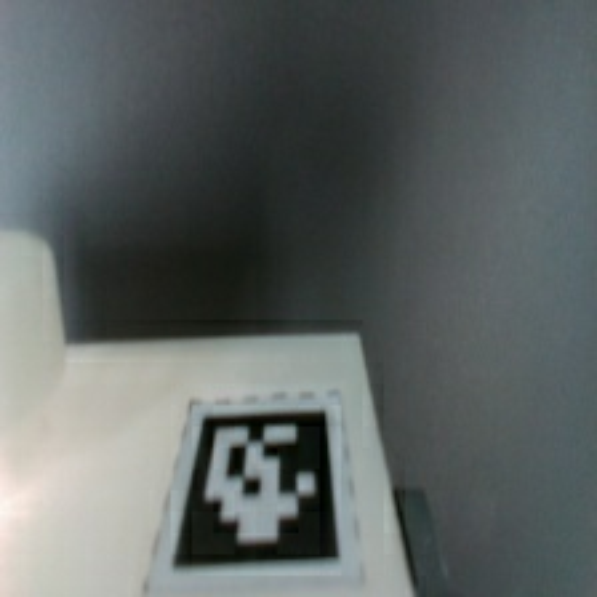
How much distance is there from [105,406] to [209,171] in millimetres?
45

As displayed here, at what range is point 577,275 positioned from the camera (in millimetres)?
134

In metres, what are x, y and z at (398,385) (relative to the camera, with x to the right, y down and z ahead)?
(0.031, 0.017, 0.135)

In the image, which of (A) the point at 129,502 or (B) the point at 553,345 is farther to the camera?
(B) the point at 553,345

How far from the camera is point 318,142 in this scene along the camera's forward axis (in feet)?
0.392

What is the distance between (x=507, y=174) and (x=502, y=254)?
1.4 centimetres

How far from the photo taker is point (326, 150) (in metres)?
0.120

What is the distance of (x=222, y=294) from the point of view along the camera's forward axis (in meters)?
0.125

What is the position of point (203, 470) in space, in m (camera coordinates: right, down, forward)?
(-0.018, 0.018, 0.077)

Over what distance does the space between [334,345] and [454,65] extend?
5.6 cm

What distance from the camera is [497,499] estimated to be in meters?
0.147

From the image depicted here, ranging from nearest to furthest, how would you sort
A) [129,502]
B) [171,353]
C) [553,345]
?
[129,502] < [171,353] < [553,345]

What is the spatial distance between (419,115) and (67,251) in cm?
10.2

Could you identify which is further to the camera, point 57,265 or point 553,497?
point 553,497

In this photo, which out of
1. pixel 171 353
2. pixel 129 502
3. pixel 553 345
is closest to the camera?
pixel 129 502

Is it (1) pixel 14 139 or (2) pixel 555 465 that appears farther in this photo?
(2) pixel 555 465

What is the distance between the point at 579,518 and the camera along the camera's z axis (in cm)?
15.1

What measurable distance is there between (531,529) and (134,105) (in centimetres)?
15.2

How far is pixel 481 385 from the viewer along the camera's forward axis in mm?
138

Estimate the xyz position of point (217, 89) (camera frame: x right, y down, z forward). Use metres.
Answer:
(-0.023, -0.031, 0.115)

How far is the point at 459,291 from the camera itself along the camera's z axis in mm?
131

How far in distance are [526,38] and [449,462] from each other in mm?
77

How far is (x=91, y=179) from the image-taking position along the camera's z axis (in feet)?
0.381
